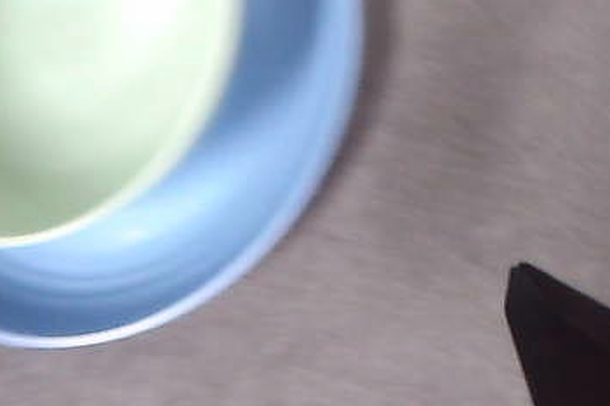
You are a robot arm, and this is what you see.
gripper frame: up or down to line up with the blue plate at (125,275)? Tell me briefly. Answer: Move the gripper down.
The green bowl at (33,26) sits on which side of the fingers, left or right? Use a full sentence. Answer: The green bowl at (33,26) is positioned to the gripper's left.
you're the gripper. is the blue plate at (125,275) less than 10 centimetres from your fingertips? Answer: No
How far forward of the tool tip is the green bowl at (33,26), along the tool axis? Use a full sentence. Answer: Projected onto the approach axis, the distance from the fingertips to the green bowl at (33,26) comes to 18.4 centimetres.
